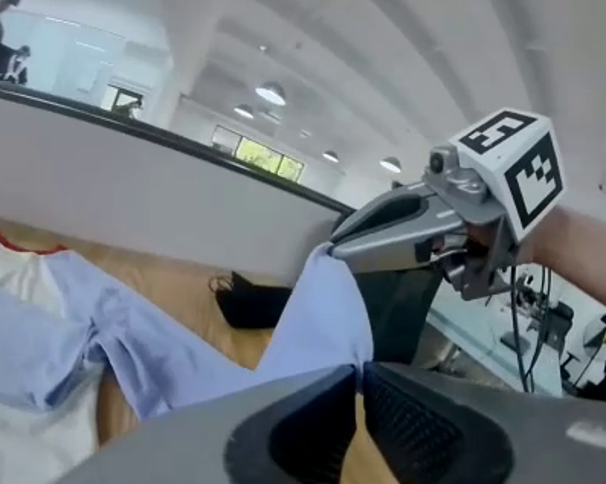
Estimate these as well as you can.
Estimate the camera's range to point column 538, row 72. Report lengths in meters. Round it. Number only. 1.5
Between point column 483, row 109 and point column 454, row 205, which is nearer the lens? point column 454, row 205
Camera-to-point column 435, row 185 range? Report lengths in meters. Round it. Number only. 0.2
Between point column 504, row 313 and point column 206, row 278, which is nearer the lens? point column 206, row 278
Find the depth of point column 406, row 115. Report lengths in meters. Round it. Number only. 4.6
